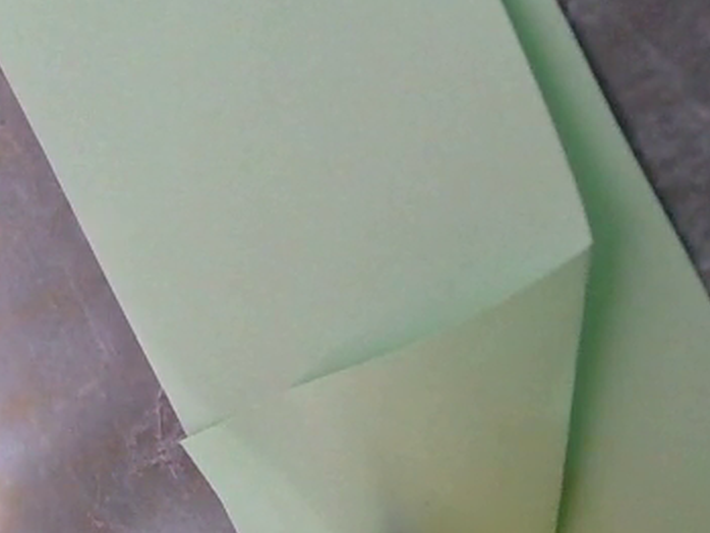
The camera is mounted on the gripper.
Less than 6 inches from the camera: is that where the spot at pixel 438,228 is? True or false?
True.

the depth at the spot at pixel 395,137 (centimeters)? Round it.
7 centimeters.

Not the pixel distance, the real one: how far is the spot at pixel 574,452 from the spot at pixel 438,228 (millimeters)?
22 millimeters.

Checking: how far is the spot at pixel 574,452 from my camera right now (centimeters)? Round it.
6 centimeters.

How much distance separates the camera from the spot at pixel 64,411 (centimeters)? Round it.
20 centimeters.

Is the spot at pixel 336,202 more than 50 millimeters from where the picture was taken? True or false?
True.

